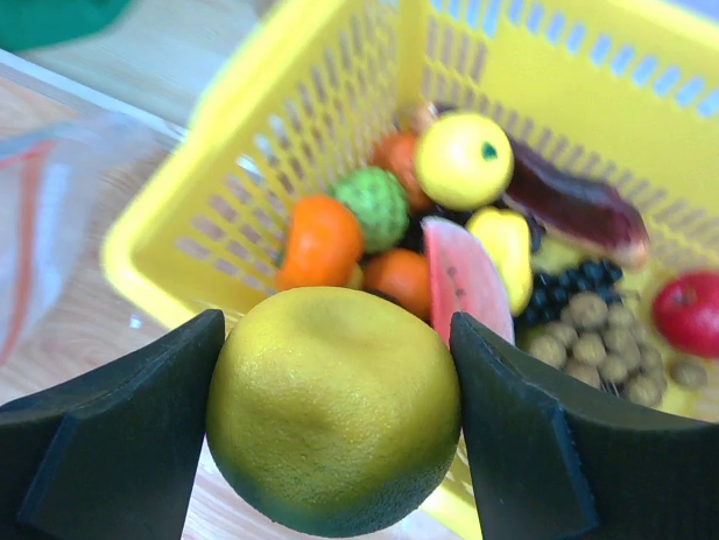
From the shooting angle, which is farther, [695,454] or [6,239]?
[6,239]

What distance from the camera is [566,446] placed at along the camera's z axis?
0.068m

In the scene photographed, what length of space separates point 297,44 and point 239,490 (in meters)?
0.249

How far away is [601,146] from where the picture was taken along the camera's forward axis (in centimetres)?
36.9

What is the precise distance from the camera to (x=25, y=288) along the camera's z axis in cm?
48.4

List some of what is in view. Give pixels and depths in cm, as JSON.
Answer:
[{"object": "watermelon slice", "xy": [465, 280], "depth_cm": 32.9}, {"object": "yellow-green citrus fruit", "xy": [333, 430], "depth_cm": 10.7}, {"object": "round yellow fruit", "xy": [463, 160], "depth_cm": 35.9}, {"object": "orange fruit", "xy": [319, 237], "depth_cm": 32.6}, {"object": "red apple", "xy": [696, 313], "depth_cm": 38.5}, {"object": "bumpy green fruit", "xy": [372, 207], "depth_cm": 38.2}]

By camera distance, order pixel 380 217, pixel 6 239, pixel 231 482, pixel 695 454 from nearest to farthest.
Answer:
pixel 695 454, pixel 231 482, pixel 380 217, pixel 6 239

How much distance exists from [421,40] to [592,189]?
0.195 metres

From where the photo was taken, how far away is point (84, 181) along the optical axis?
0.514 metres

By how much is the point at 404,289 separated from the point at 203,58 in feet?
1.279

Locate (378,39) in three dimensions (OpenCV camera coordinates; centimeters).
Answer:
(1.4, -17.8, 34.5)

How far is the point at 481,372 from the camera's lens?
11.2cm

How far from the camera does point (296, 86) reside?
0.290 metres

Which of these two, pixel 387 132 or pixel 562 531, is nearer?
pixel 562 531

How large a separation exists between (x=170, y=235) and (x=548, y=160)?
1.081ft

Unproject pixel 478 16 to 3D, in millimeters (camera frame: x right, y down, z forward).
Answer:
(90, -192, 339)

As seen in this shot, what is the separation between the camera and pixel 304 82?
29.5cm

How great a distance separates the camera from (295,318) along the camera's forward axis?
0.127m
